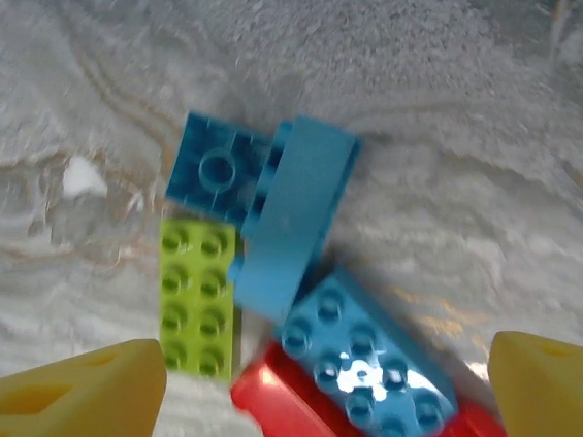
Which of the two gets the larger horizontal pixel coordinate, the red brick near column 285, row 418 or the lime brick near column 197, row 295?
the red brick
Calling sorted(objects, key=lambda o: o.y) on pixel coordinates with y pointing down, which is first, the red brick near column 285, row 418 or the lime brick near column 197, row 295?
the lime brick
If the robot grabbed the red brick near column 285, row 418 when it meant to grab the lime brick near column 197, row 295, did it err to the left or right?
right
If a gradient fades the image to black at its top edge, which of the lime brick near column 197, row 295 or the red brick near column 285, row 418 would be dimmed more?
the lime brick
